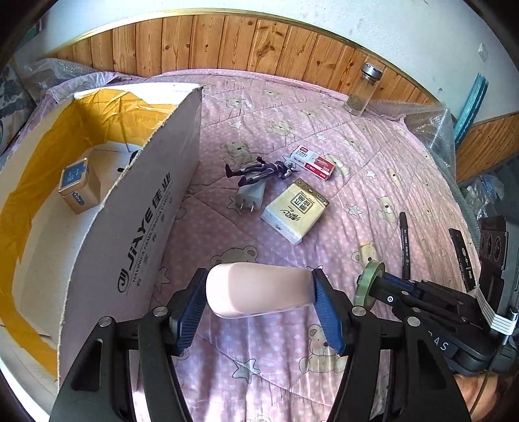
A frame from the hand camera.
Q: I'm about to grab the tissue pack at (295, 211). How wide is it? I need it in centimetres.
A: ~5.3cm
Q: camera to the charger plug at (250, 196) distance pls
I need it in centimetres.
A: ~23.5cm
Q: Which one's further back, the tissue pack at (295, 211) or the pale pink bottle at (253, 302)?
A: the tissue pack
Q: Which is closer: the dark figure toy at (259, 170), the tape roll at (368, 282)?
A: the tape roll
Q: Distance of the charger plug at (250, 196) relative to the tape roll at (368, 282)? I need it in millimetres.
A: ~159mm
